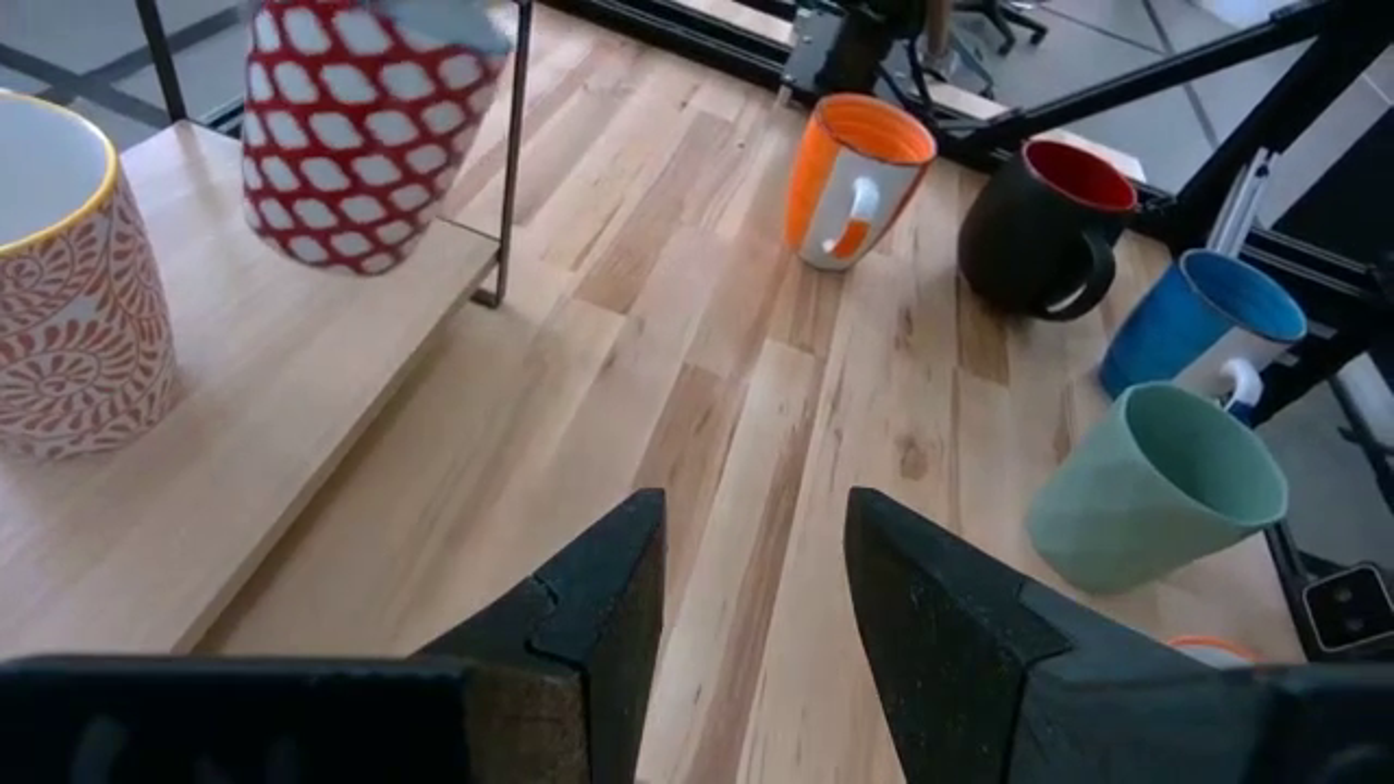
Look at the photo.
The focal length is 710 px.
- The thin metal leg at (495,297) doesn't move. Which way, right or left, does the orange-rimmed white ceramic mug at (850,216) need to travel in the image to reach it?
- Left
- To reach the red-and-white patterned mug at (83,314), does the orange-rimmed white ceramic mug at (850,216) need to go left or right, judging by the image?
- Left
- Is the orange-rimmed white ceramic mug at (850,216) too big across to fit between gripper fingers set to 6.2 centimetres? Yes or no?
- Yes
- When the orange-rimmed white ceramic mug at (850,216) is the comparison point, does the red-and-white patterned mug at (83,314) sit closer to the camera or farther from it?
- Closer
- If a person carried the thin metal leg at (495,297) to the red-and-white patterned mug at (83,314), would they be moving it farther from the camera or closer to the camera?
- Closer
